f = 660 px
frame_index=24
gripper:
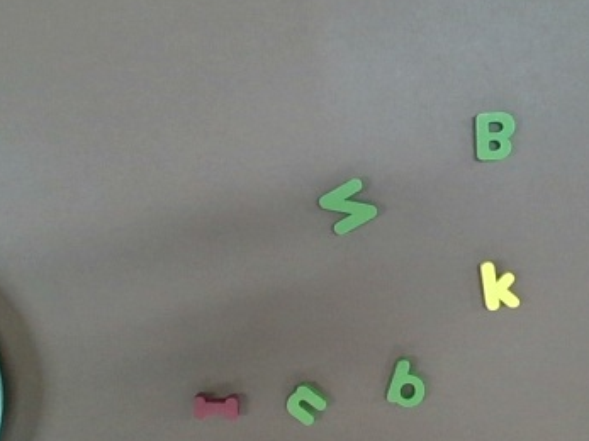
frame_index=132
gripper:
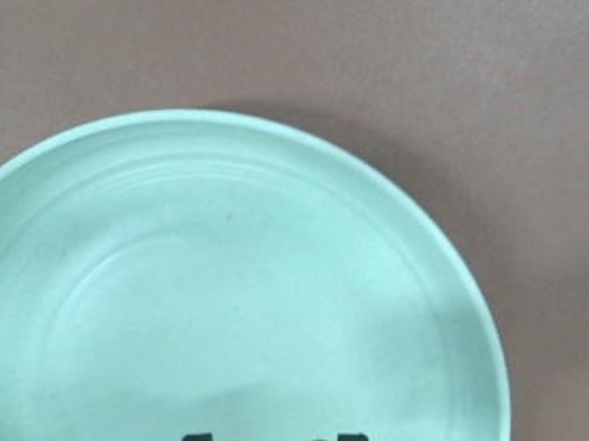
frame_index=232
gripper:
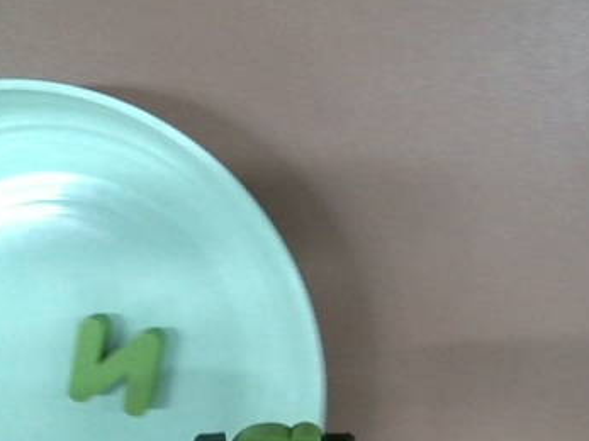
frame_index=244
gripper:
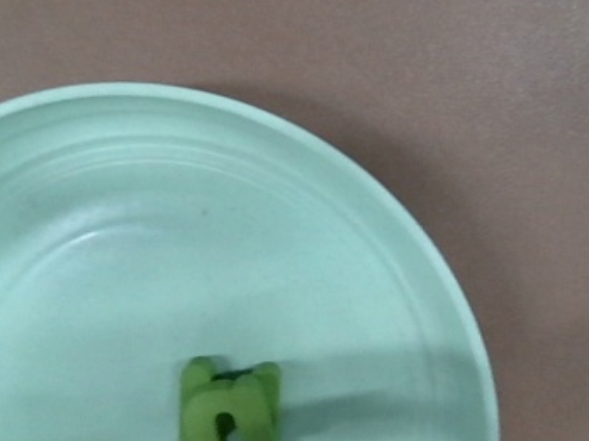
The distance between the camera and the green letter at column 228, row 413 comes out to 19.2 cm.
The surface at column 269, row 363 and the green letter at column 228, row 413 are 1.9 cm apart.
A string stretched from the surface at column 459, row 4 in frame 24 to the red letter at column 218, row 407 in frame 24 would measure 32.2 cm.
